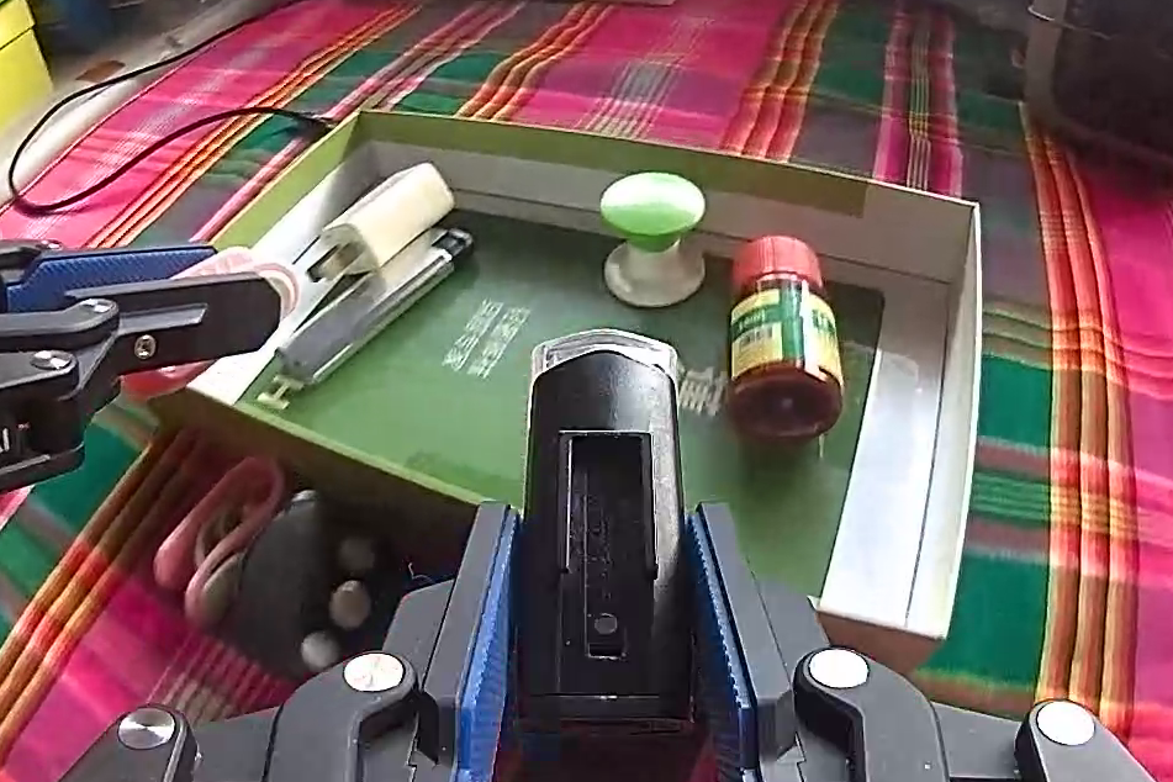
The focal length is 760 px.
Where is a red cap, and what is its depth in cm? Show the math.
Pixel: (767, 257)
Opposite edges: (733, 265), (818, 260)
Apparent size = sqrt((818 - 733)^2 + (265 - 260)^2) = 85 px
Real size ≈ 2.6 cm
Depth = focal length * real size / apparent size = 760 * 2.6 / 85 = 23.2 cm
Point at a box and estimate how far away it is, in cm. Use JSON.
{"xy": [856, 518], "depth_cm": 19.1}
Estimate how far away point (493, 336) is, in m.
0.247
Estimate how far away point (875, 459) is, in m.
0.202
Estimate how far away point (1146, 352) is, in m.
0.223
